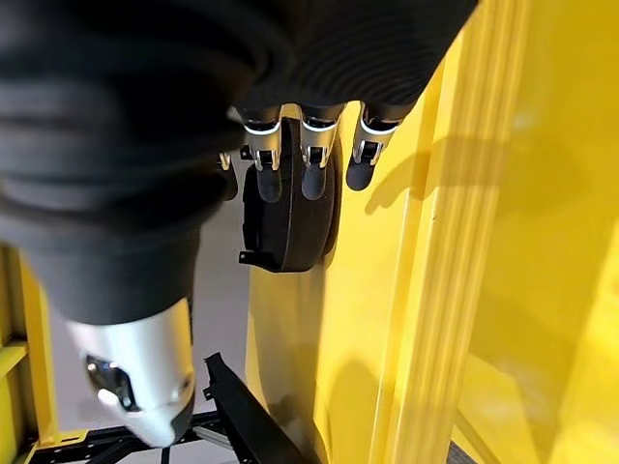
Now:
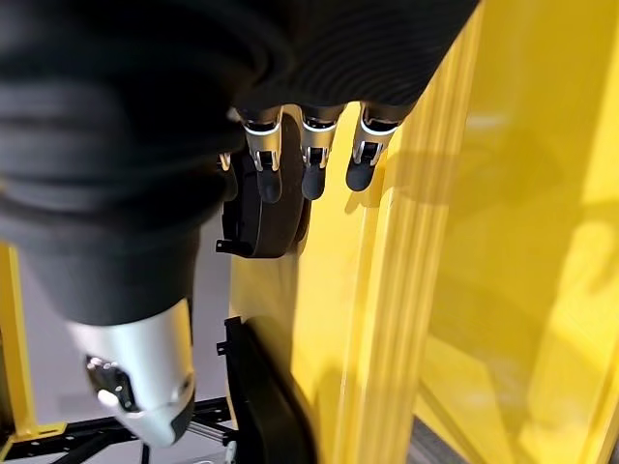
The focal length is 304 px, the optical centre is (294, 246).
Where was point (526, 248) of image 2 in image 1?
[558, 258]
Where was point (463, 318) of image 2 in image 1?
[490, 330]
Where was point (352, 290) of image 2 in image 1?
[389, 302]
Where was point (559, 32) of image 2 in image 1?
[589, 38]
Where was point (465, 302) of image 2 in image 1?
[492, 313]
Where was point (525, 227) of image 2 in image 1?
[557, 236]
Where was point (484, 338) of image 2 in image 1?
[513, 351]
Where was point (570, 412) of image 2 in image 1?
[605, 428]
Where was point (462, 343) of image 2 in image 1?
[490, 356]
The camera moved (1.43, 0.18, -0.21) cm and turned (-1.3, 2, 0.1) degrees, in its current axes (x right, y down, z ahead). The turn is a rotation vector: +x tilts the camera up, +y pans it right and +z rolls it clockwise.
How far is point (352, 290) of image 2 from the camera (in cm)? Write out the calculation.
In image 1: (389, 302)
Lens distortion: small
Without the rotation = (389, 302) rotated by (1.3, -2, -0.1) degrees = (377, 294)
Disparity in x = 377 - 352 = 25 px
Pixels from centre = 377 - 294 = 83 px
Depth = (focal length · move right - pixels from centre · move ahead) / disparity = (304 · 1.43 - 83 · (-0.21)) / 25 = (434.72 - (-17.43)) / 25 = 452.15 / 25 = 18.1 cm
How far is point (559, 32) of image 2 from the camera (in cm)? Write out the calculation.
In image 1: (589, 38)
Lens distortion: too large to triangulate
Depth ≈ 29.2 cm
